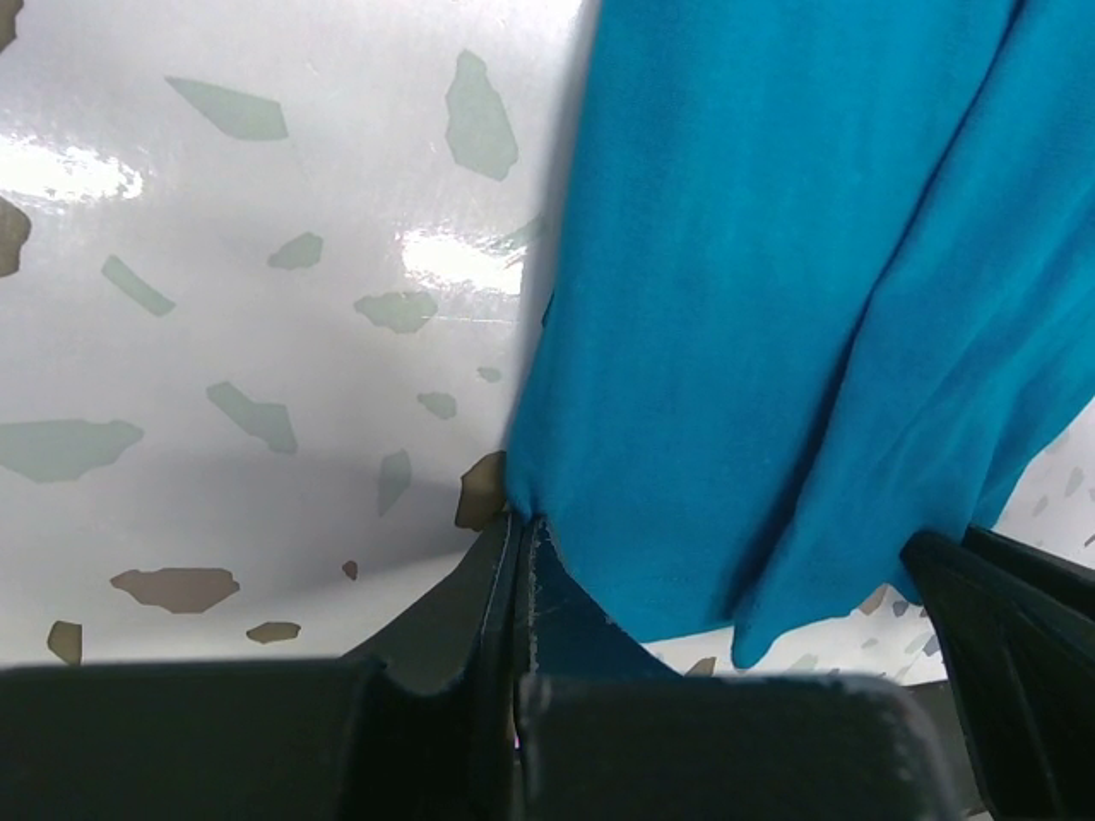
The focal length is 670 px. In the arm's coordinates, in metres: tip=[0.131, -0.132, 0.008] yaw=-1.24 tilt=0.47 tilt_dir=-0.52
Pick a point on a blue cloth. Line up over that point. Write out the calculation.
Blue cloth: pixel (818, 341)
Where the gripper would land: (520, 523)
Offset right in the picture ~ 0.074 m
Offset up in the picture ~ 0.033 m
Picture right, in the arm's axes = (cos(yaw), sin(yaw)) = (cos(-1.24), sin(-1.24)) = (0.325, -0.946)
Picture up, in the arm's axes = (-sin(yaw), cos(yaw)) = (0.946, 0.325)
Move = offset right * picture right + offset up * picture up = 0.074 * (0.325, -0.946) + 0.033 * (0.946, 0.325) = (0.055, -0.059) m
New position = tip + move = (0.131, -0.132) + (0.055, -0.059) = (0.186, -0.191) m
Distance to move = sqrt(0.055**2 + (-0.059)**2) = 0.081 m
Lined up already (within 0.02 m)? 0.081 >= 0.02, so no
